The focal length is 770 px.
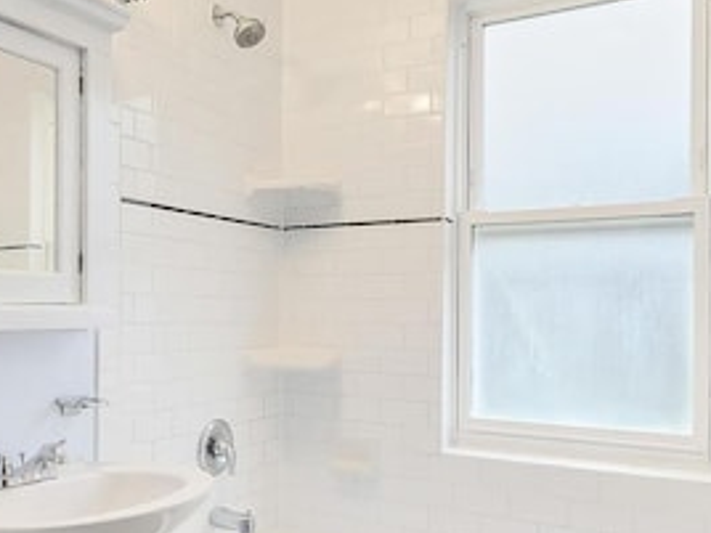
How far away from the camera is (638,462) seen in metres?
2.37

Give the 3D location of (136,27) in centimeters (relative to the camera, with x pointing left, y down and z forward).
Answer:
(62, -66, 212)

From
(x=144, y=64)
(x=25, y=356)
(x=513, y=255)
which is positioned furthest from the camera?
(x=513, y=255)

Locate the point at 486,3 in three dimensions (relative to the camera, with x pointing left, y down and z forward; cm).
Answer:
(-39, -83, 265)

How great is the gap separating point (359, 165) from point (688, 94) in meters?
0.96

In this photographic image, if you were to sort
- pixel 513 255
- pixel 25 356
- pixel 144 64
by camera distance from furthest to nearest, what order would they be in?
pixel 513 255
pixel 144 64
pixel 25 356

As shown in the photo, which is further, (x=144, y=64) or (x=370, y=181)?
(x=370, y=181)

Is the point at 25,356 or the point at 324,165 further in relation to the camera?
the point at 324,165

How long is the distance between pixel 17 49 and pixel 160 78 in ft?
2.05

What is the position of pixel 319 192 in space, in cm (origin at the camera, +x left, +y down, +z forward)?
(14, -25, 272)

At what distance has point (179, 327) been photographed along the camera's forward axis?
2.26 meters

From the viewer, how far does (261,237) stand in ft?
8.79

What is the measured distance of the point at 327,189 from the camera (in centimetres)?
267

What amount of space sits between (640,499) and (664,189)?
2.88 ft

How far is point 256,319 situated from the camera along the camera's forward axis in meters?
2.64

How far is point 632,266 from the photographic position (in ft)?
8.03

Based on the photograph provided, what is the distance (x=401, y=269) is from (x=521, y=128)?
0.58 meters

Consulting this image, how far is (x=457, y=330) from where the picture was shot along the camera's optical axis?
260 centimetres

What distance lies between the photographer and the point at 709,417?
2.31 m

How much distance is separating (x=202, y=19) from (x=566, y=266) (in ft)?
4.44

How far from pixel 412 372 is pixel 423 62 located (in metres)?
1.00

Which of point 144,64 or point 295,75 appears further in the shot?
point 295,75

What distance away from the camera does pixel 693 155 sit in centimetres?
239
